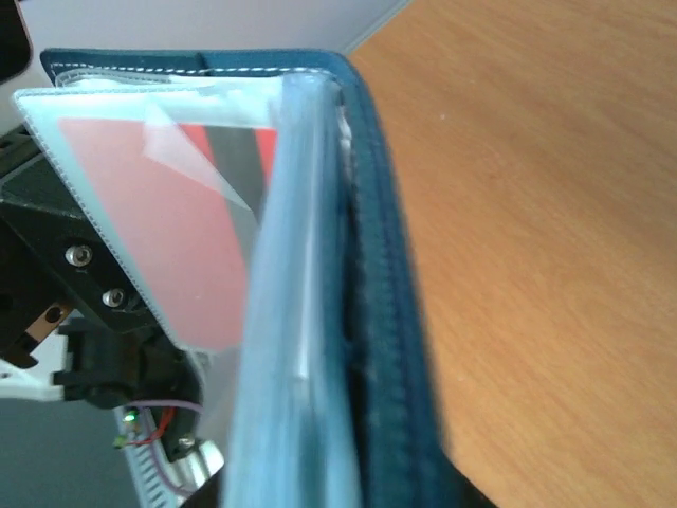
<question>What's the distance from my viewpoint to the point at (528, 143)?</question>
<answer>46.4 centimetres</answer>
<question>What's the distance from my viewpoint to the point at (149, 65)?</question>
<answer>8.7 centimetres</answer>
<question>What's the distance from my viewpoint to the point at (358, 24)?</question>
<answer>67.7 centimetres</answer>
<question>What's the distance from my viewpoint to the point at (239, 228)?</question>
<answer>10.6 centimetres</answer>
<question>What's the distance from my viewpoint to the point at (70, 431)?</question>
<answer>54.9 centimetres</answer>
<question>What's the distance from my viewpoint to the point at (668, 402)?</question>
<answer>33.6 centimetres</answer>
